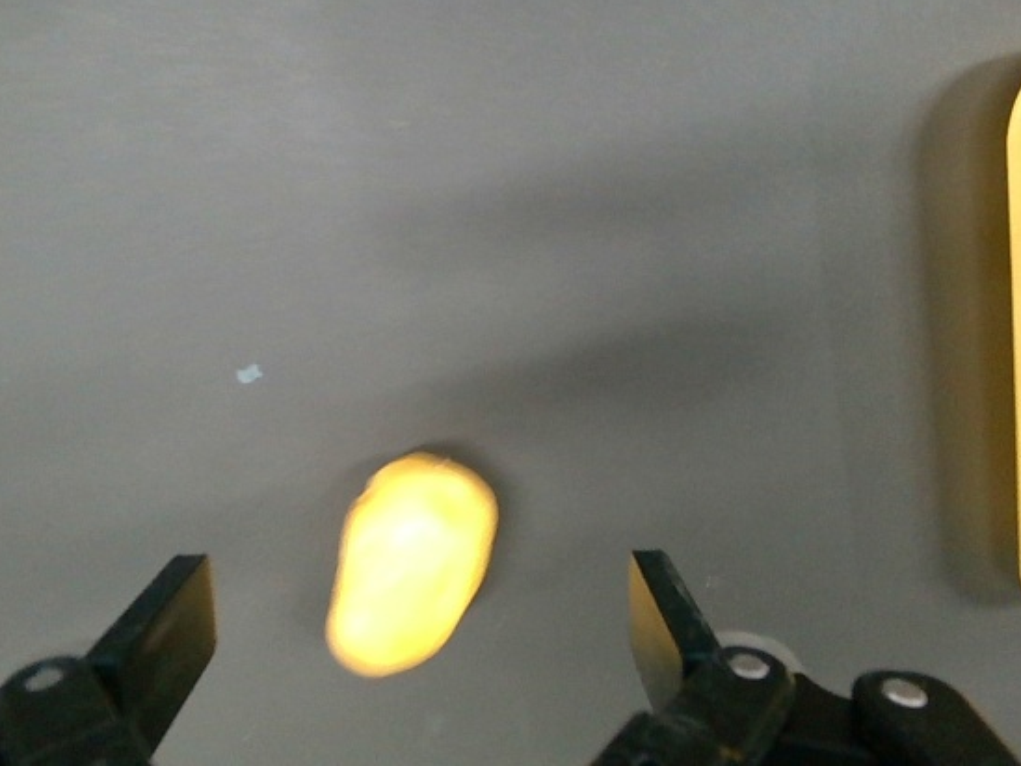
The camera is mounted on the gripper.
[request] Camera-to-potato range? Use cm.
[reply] Around 28.7 centimeters
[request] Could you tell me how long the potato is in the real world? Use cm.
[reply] Around 9.1 centimeters
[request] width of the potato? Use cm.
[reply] Around 6.3 centimeters
